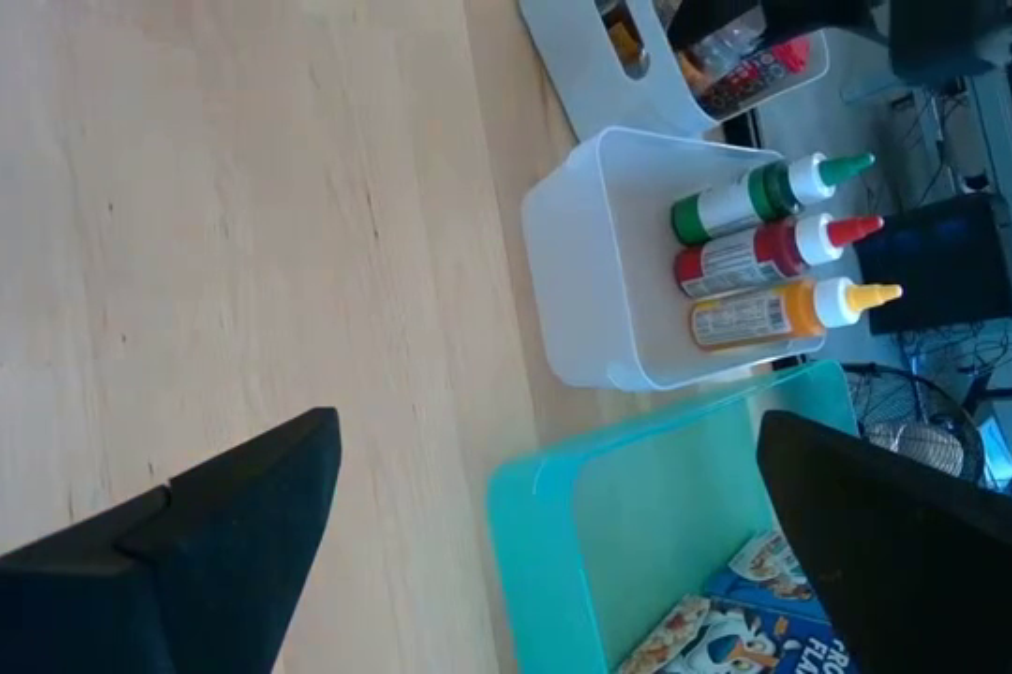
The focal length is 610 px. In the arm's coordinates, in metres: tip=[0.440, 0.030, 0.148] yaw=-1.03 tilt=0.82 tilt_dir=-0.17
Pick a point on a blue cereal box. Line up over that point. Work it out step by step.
Blue cereal box: at (761, 581)
Going straight down, the gripper lands at: (289, 457)
Error right in the picture ≈ 0.274 m
Error up in the picture ≈ -0.068 m
Picture right, in the arm's axes = (cos(yaw), sin(yaw)) = (cos(-1.03), sin(-1.03)) = (0.515, -0.857)
Picture up, in the arm's axes = (-sin(yaw), cos(yaw)) = (0.857, 0.515)
Move = error right × picture right + error up × picture up = 0.274 × (0.515, -0.857) + (-0.068) × (0.857, 0.515) = (0.083, -0.270) m
Goal = tip + move = (0.440, 0.030) + (0.083, -0.270) = (0.523, -0.240) m
Distance to move = √(0.083² + (-0.270)²) = 0.282 m
Lined up before moving (within 0.02 m)? 0.282 ≥ 0.02, so no
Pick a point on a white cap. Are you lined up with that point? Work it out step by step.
White cap: at (821, 251)
Going straight down, the gripper lands at: (289, 457)
Error right in the picture ≈ 0.256 m
Error up in the picture ≈ 0.114 m
Picture right, in the arm's axes = (cos(yaw), sin(yaw)) = (cos(-1.03), sin(-1.03)) = (0.515, -0.857)
Picture up, in the arm's axes = (-sin(yaw), cos(yaw)) = (0.857, 0.515)
Move = error right × picture right + error up × picture up = 0.256 × (0.515, -0.857) + 0.114 × (0.857, 0.515) = (0.230, -0.161) m
Goal = tip + move = (0.440, 0.030) + (0.230, -0.161) = (0.670, -0.131) m
Distance to move = √(0.230² + (-0.161)²) = 0.281 m
Lined up (within 0.02 m)? 0.281 ≥ 0.02, so no
